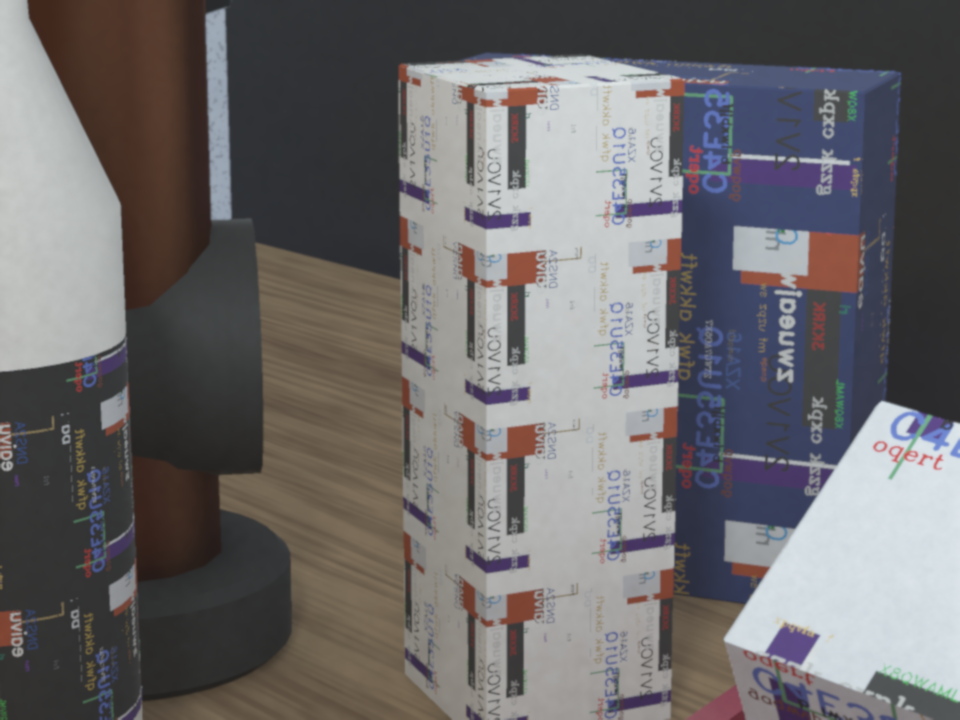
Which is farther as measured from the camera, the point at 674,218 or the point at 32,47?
the point at 674,218

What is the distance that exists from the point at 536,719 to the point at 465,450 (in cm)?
9.0

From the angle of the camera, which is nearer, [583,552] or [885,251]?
[583,552]

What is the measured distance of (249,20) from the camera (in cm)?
161.5

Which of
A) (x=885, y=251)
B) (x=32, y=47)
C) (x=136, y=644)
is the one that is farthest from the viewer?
(x=885, y=251)

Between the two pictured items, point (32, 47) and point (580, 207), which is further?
point (580, 207)

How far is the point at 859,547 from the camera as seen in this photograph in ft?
1.29

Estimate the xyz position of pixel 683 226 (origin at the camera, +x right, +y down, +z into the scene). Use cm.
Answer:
(7.4, -4.9, 79.4)

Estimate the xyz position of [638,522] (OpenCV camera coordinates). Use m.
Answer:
(0.050, 0.052, 0.693)

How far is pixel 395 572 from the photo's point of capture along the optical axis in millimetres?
854

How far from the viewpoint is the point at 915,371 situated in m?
1.20

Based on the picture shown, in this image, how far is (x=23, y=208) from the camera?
1.840 ft

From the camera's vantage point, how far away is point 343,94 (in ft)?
5.06

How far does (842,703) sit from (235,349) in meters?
0.38

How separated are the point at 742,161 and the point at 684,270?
46mm

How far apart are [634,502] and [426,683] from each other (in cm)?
10.2

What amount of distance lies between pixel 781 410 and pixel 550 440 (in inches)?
5.95

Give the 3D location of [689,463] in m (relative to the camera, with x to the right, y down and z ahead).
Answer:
(0.078, 0.039, 0.814)

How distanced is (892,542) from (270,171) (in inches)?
49.85

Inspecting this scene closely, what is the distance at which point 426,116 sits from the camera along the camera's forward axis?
2.239 feet

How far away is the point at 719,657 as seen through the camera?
0.77m

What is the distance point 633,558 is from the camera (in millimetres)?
695

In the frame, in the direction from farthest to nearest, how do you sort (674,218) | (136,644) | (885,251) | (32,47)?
(885,251) → (674,218) → (136,644) → (32,47)
